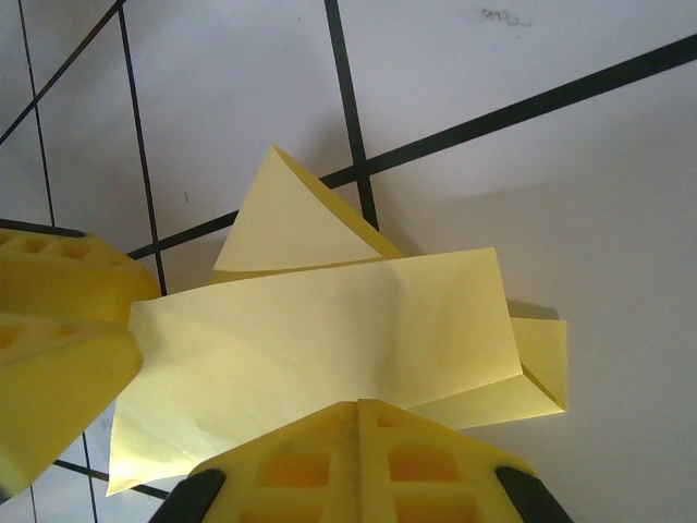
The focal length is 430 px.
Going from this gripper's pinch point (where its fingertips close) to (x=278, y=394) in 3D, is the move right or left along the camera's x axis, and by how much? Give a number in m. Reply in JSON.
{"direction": "left", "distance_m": 0.020}

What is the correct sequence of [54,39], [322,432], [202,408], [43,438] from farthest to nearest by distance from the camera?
[54,39] > [202,408] > [43,438] > [322,432]

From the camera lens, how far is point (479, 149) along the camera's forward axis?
0.09 metres

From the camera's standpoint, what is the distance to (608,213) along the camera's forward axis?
76 millimetres

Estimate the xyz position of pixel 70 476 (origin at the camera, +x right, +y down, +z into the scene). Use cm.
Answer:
(-15.7, 11.8, 24.0)

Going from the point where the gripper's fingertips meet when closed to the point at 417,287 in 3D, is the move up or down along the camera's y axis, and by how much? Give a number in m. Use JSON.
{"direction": "up", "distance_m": 0.031}

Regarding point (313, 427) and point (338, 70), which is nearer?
point (313, 427)

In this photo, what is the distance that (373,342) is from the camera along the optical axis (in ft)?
0.29

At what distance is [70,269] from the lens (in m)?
0.13

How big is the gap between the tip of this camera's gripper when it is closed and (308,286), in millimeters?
32

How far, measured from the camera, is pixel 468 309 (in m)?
0.08

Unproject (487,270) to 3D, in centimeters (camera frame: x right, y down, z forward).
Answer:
(2.4, 0.1, 7.3)

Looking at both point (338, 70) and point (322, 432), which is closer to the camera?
point (322, 432)

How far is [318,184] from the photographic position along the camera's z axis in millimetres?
96

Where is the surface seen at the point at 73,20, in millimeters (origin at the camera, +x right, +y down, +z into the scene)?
(-127, -113, 197)

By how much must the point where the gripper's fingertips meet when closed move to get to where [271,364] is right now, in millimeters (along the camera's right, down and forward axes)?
(-21, -10, 14)

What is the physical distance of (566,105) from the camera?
0.258 feet

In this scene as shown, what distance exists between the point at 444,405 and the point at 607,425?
30mm

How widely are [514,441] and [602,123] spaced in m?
0.06

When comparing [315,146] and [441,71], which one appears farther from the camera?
[315,146]

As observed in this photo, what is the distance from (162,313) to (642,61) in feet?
0.40

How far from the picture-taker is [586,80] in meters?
0.08

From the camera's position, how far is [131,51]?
169 mm

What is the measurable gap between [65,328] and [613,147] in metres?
0.12

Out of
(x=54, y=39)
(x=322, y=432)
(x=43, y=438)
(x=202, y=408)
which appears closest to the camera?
(x=322, y=432)

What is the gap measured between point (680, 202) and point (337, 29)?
0.09m
